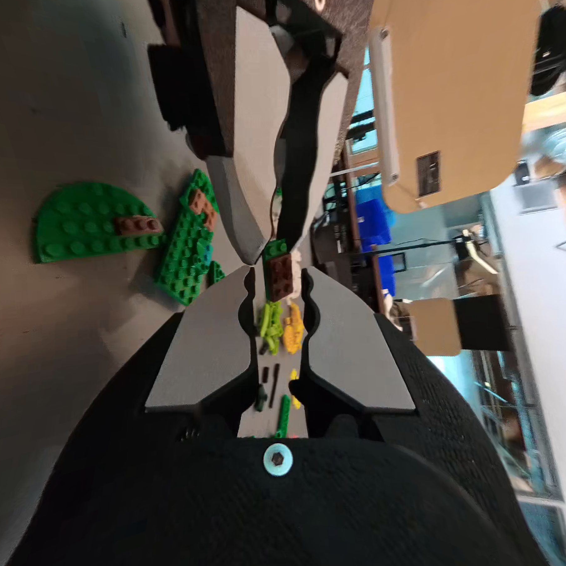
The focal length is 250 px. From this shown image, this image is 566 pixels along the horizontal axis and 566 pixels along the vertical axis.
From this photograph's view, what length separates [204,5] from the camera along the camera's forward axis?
0.069m

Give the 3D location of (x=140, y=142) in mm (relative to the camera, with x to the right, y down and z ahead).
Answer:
(-81, -79, 142)

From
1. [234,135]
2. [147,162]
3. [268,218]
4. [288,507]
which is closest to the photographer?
[288,507]

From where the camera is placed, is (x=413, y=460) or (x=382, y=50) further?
(x=382, y=50)

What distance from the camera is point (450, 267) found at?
3470 millimetres

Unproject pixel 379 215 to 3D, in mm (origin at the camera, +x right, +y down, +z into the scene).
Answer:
(682, -475, 1792)

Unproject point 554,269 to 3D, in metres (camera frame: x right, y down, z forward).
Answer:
(3.208, -0.152, 3.012)

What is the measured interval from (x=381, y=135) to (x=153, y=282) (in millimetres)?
430

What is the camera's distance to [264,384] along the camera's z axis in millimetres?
245

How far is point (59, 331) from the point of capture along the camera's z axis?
9.4 centimetres

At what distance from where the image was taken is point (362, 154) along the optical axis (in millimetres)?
2704

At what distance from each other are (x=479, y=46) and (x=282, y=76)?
0.481 m

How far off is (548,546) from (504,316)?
12.543 feet

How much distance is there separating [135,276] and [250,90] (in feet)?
0.324

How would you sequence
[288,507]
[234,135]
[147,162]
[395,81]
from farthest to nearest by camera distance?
1. [395,81]
2. [147,162]
3. [234,135]
4. [288,507]

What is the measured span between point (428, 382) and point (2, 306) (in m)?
0.133

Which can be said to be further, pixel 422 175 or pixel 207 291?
pixel 422 175

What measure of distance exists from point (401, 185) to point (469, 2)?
9.34 inches

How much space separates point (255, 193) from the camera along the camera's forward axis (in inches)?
4.13

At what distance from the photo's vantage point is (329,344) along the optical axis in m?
0.081

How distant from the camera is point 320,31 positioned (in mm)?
102

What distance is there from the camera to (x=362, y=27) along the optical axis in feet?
0.375

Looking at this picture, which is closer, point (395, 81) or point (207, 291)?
point (207, 291)
